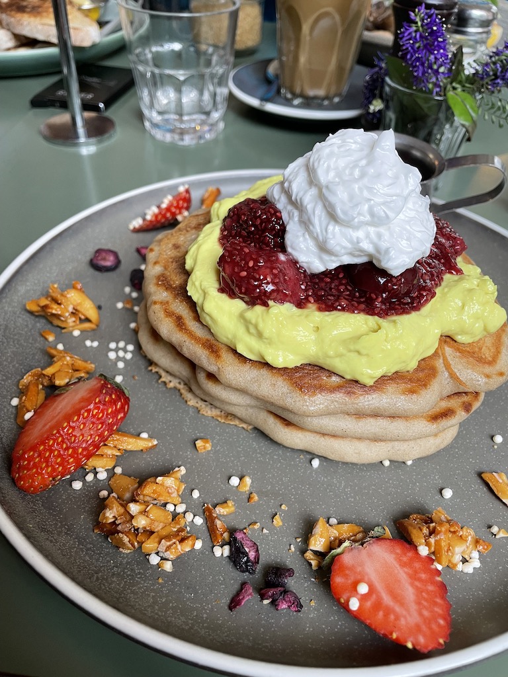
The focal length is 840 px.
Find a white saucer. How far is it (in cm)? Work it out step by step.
Pixel: (258, 86)
Endpoints: (229, 86), (360, 105)
Apparent size = sqrt((360 - 229)^2 + (105 - 86)^2) = 132 px
Real size: about 9.6 cm
Depth = focal length * real size / apparent size = 840 * 9.6 / 132 = 61.1 cm
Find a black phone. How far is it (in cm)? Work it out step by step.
Pixel: (89, 88)
Endpoints: (30, 102), (133, 79)
Apparent size = sqrt((133 - 30)^2 + (102 - 79)^2) = 106 px
Real size: about 8.4 cm
Depth = focal length * real size / apparent size = 840 * 8.4 / 106 = 66.6 cm
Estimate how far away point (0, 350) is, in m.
0.39
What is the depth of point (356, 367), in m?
0.34
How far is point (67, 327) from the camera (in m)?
0.41
